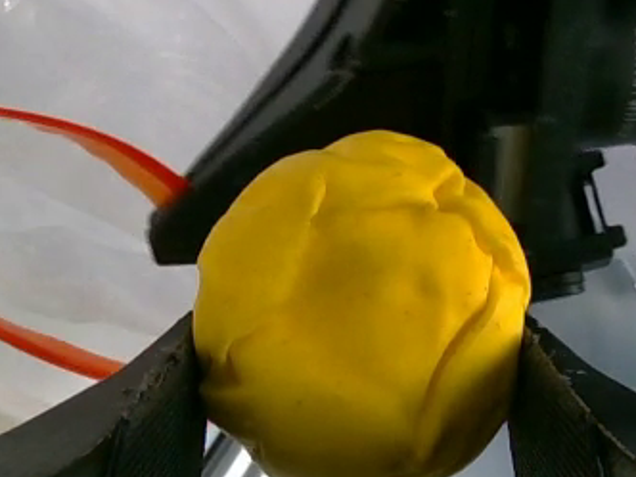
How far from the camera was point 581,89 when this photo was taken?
0.153 meters

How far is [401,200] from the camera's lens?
0.124 m

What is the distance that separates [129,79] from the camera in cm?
41.8

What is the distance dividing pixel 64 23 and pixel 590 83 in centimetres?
31.9

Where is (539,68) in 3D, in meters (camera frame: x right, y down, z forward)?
(0.046, -0.035, 0.151)

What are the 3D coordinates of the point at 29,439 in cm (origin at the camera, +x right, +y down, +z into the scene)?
(-3.3, 2.3, 8.8)

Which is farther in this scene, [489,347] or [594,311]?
[594,311]

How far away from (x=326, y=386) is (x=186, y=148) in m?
0.331

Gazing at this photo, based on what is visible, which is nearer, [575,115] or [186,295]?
[575,115]

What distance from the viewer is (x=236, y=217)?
12.9 centimetres

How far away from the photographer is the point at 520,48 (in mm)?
153

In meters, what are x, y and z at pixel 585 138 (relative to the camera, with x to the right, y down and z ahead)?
(0.062, -0.023, 0.169)

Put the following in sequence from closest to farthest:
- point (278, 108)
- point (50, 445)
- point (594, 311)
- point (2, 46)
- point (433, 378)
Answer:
point (50, 445) < point (433, 378) < point (278, 108) < point (2, 46) < point (594, 311)

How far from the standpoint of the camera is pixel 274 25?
511 mm

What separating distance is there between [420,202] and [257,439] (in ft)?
0.155

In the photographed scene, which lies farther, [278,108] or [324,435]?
[278,108]

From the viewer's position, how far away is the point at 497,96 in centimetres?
16.0

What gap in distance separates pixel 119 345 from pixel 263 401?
10.55 inches

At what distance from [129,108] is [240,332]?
1.040ft

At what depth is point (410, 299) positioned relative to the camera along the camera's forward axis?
0.119 meters

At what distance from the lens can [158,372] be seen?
11.1cm

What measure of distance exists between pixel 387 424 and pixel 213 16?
1.322ft

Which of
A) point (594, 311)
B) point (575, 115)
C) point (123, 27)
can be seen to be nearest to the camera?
point (575, 115)
